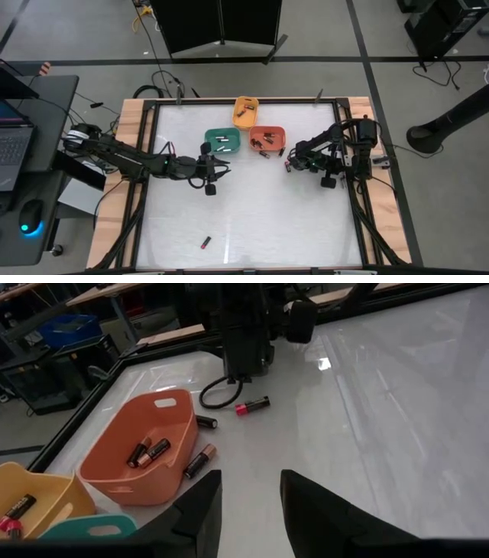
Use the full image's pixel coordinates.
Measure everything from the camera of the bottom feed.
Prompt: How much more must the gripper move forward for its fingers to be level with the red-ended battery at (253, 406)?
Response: 27.5 centimeters

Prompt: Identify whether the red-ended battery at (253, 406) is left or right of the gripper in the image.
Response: right

